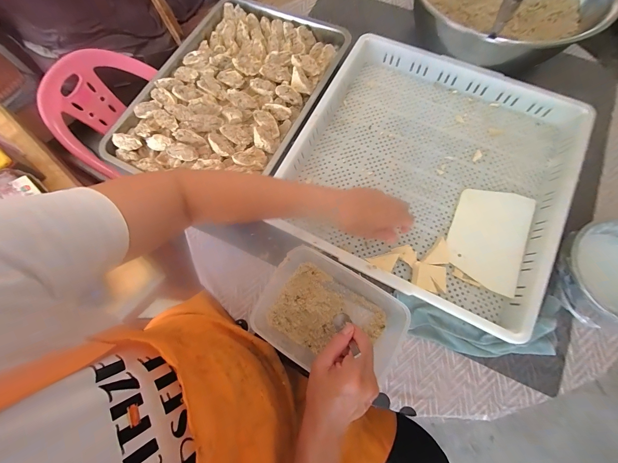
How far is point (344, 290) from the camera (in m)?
0.40
